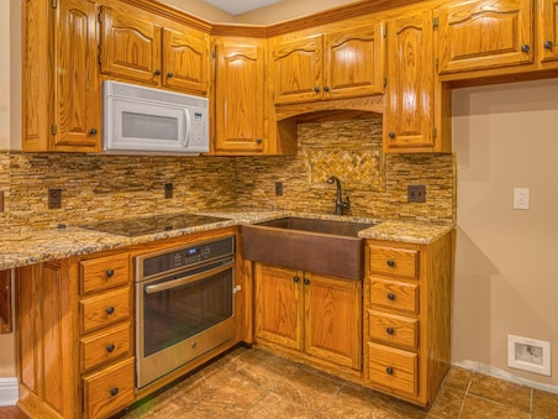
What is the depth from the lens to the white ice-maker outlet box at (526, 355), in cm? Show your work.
Edge pixels: (507, 355), (551, 355)
Real size across the line of sight: about 24.9 cm
Size in the image = 551 - 507 = 44 px
Focal length: about 400 px
Depth = focal length * real size / size in the image = 400 * 24.9 / 44 = 226.4 cm
